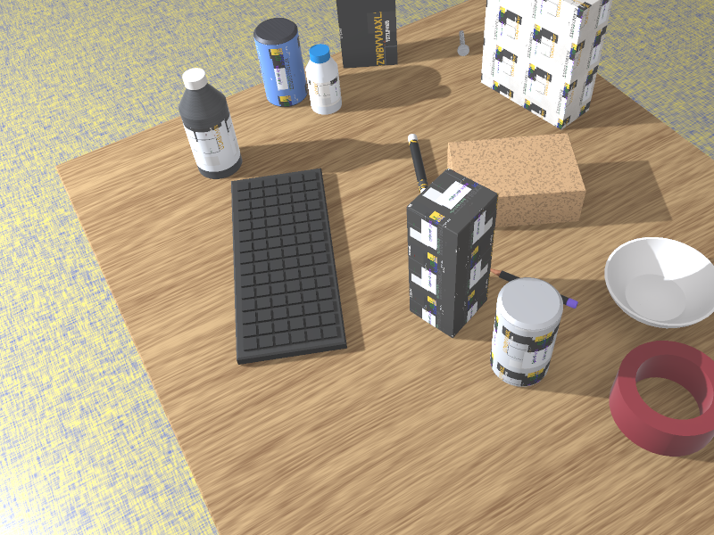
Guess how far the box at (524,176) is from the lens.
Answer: 944 millimetres
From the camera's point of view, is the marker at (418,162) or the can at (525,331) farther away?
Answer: The marker
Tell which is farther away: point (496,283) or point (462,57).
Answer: Point (462,57)
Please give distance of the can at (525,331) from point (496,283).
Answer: 186 millimetres
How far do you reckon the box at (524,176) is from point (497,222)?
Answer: 68 millimetres
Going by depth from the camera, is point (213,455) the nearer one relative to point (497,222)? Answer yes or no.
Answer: Yes
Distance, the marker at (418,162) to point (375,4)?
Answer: 271 millimetres
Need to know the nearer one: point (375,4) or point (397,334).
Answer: Point (397,334)
